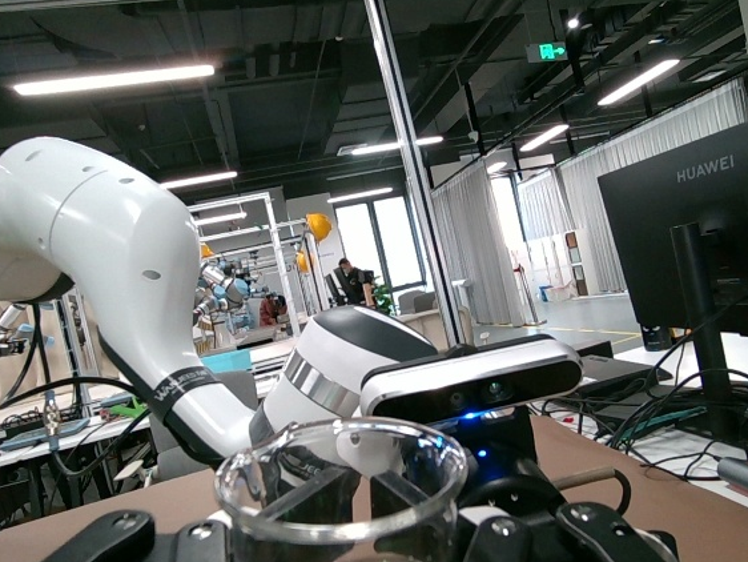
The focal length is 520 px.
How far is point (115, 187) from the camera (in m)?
0.41
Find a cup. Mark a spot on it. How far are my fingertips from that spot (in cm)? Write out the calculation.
Where the fingertips would meet: at (364, 478), depth ≈ 16.4 cm
Cup: at (340, 508), depth ≈ 13.2 cm
Forward = object depth - fingertip depth = 13.2 - 16.4 = -3.2 cm
Right of the fingertips ≈ -0.4 cm
Down from the fingertips ≈ -0.4 cm
Distance = √(forward² + right² + down²) = √((-3.2)² + (-0.4)² + (-0.4)²) = 3.2 cm
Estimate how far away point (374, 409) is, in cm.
19.1
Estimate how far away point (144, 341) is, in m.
0.39
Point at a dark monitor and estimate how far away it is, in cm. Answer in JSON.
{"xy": [734, 195], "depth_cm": 75.9}
